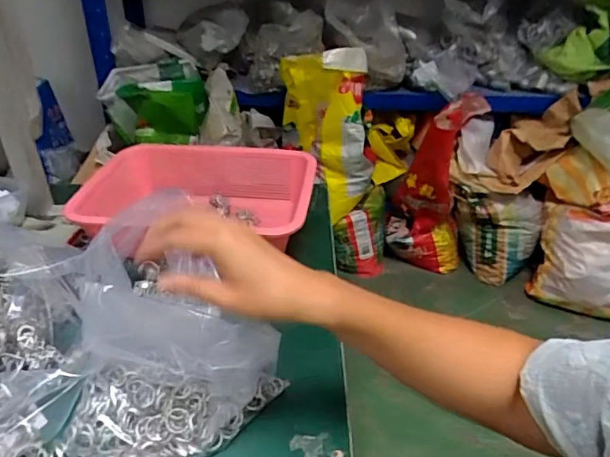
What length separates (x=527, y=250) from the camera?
182.3 centimetres

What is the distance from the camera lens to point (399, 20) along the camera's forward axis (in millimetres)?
1793

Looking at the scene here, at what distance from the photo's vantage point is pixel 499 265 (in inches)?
71.66

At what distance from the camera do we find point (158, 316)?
395 millimetres

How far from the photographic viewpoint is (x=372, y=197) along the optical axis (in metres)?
1.830

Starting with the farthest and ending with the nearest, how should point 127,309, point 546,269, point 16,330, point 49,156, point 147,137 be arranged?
point 49,156 > point 546,269 > point 147,137 > point 16,330 > point 127,309

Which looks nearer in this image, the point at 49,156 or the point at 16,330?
the point at 16,330

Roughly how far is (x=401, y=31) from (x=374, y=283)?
94.5cm

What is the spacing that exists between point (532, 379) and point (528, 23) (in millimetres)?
1827

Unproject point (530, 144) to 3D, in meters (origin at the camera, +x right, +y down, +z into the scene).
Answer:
(0.792, -0.297, 1.754)

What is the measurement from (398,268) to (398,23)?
918 millimetres

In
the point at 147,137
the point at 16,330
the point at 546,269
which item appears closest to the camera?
the point at 16,330

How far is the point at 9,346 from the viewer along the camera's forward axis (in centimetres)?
45.3

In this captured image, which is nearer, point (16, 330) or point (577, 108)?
point (16, 330)

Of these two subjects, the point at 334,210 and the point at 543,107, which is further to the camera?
the point at 543,107

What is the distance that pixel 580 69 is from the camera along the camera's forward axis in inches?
72.10

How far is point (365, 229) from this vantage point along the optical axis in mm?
1814

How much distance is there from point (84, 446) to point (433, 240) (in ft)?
5.209

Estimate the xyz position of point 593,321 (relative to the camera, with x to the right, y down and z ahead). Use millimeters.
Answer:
(1021, 330, 1776)

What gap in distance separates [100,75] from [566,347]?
1779 millimetres

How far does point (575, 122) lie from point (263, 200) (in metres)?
1.258

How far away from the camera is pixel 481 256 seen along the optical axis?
72.02 inches

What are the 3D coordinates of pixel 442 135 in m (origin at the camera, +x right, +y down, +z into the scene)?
(0.427, -0.291, 1.547)
